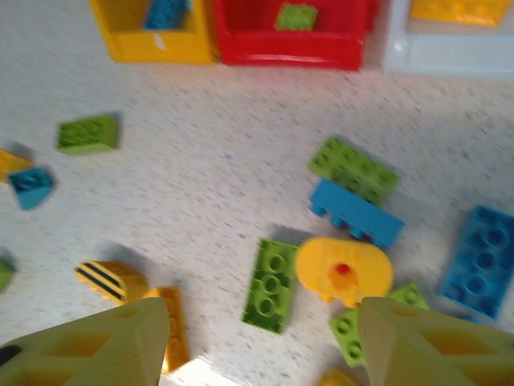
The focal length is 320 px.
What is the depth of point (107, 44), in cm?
31.5
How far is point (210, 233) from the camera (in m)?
0.278
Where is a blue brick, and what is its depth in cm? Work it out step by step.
Position in the image: (348, 209)
Endpoints: (313, 193), (396, 238)
Apparent span = √((396 - 313)² + (238 - 193)²) = 94 px
Real span ≈ 6.2 cm
Distance from the camera = focal length × real span / apparent span = 320 × 6.2 / 94 = 21.1 cm
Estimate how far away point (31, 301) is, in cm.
32.2
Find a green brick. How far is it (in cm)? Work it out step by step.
Position in the image: (338, 162)
Endpoints: (318, 151), (389, 192)
Apparent span = √((389 - 318)² + (192 - 151)²) = 82 px
Real span ≈ 6.3 cm
Distance from the camera = focal length × real span / apparent span = 320 × 6.3 / 82 = 24.6 cm
